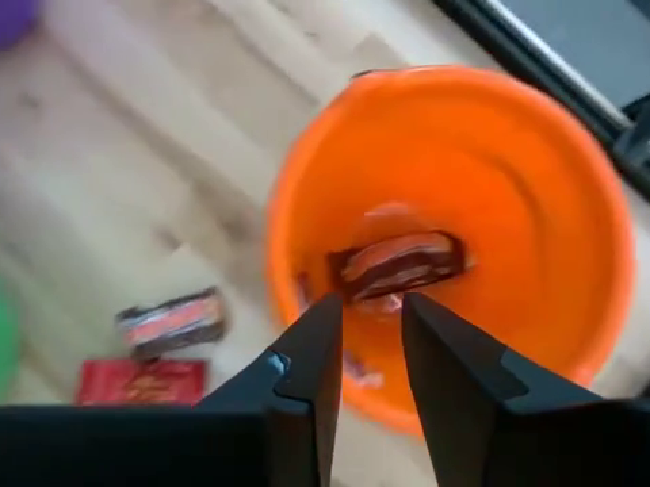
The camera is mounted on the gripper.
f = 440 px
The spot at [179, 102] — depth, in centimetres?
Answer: Approximately 33cm.
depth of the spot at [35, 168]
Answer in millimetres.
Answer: The depth is 322mm.
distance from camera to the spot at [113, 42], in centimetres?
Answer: 34cm.
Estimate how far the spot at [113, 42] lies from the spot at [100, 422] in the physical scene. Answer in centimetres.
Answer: Estimated: 37cm.
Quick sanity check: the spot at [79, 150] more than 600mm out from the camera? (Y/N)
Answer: N.
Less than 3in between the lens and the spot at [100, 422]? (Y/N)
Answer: Y.
